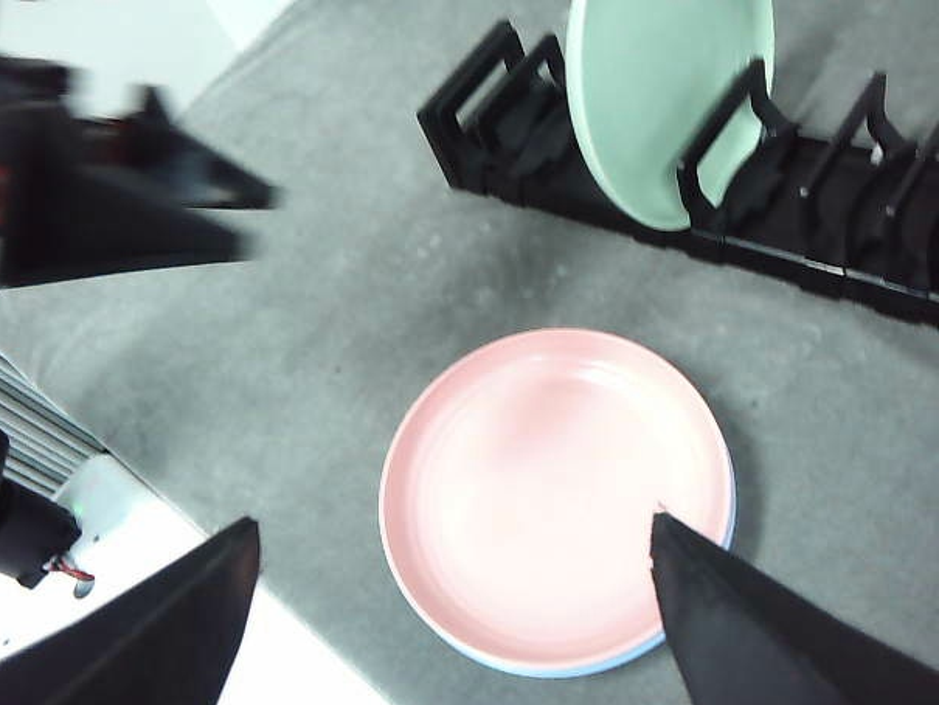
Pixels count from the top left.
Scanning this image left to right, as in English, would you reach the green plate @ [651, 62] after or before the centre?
after
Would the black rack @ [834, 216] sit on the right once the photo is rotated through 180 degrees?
no
